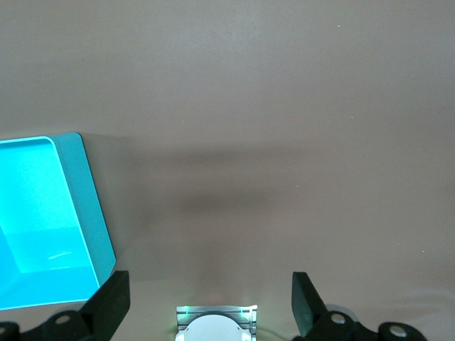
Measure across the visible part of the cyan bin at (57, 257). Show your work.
Physical span ~ 33.2 cm
Edges: (41, 136), (59, 302)
Apparent span = sqrt((59 - 41)**2 + (302 - 136)**2) = 167 px
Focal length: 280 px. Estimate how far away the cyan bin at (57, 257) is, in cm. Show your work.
Distance = focal length * physical span / apparent span = 280 * 33.2 / 167 = 55.7 cm
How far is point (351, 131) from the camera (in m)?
0.541
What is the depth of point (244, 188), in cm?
57.5
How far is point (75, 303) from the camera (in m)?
0.659
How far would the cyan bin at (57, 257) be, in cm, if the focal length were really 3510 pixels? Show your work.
Distance = focal length * physical span / apparent span = 3510 * 33.2 / 167 = 697.8 cm
